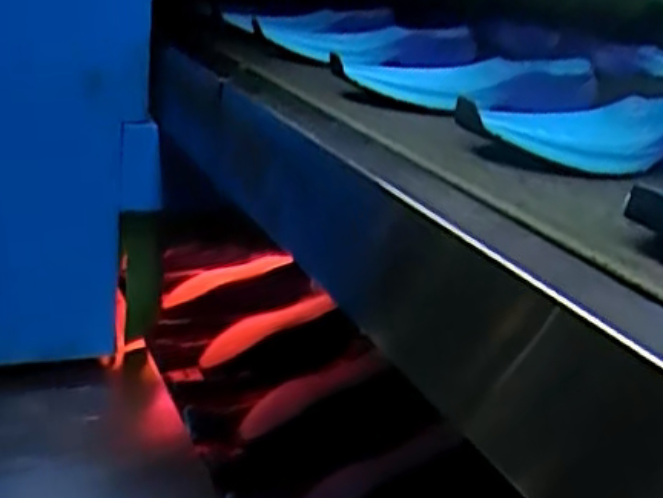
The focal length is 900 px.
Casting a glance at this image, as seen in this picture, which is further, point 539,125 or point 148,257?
point 148,257

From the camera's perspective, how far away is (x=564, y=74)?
0.846 meters

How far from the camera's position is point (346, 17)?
1167 mm

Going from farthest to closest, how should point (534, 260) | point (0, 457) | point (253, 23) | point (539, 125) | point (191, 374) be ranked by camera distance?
point (191, 374) → point (253, 23) → point (0, 457) → point (539, 125) → point (534, 260)

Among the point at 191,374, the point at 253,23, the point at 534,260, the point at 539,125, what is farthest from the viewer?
the point at 191,374

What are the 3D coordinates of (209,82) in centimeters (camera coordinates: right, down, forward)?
(-11.2, -15.3, 82.6)

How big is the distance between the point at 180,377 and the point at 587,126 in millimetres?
658

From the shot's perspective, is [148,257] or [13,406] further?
[148,257]

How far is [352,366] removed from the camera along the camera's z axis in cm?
105.9

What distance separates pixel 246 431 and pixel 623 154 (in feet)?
1.853

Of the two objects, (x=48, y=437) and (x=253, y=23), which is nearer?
(x=48, y=437)

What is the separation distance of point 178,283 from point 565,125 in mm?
753

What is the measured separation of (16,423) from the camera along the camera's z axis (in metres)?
0.909

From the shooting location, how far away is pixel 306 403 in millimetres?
1043

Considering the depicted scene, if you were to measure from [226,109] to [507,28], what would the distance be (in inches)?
30.06

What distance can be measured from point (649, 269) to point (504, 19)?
3.464 feet

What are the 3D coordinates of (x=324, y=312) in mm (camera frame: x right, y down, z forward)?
(-9, 85, 1199)

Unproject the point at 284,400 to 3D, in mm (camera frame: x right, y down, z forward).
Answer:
(-56, 180, 1062)

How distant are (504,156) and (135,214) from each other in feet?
1.480

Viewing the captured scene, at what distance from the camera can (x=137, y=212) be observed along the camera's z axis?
3.155 ft

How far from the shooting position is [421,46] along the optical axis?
40.43 inches

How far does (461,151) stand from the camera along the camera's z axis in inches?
25.89

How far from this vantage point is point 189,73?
873mm
